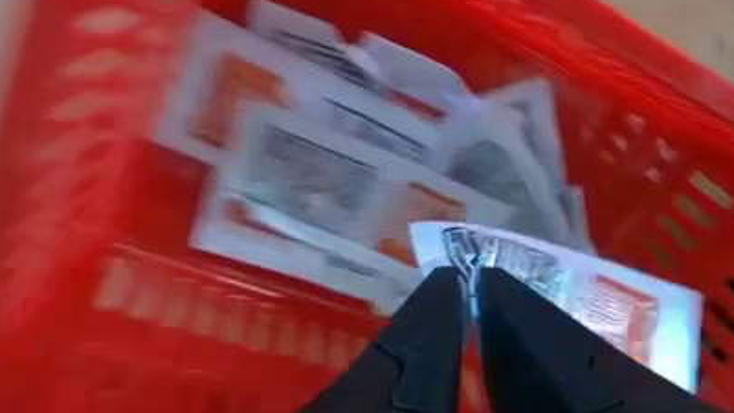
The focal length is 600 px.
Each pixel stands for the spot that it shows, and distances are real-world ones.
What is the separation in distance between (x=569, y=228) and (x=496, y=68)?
4.9 centimetres

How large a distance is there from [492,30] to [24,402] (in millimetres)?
122

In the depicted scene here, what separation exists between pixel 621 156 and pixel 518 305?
3.23 inches

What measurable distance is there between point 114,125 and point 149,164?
2.2 centimetres

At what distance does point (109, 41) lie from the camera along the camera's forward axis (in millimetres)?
99

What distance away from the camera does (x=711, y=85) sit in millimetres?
85

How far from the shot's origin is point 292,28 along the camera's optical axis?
0.13 m

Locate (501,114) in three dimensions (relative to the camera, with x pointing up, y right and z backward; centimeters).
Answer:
(2.2, 3.2, -13.9)

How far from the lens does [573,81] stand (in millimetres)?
138

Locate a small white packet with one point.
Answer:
(591,298)

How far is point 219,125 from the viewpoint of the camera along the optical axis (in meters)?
0.14

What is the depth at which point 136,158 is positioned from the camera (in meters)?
0.14

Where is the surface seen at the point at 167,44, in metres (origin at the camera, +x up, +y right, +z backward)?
(0.032, -0.039, -0.120)

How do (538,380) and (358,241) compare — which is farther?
(358,241)

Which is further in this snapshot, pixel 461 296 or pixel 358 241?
pixel 358 241

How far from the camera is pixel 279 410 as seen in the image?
0.487 ft

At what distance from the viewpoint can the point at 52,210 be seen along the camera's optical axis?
0.11 metres

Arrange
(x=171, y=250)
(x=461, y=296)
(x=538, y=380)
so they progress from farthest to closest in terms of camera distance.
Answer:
(x=171, y=250) → (x=461, y=296) → (x=538, y=380)
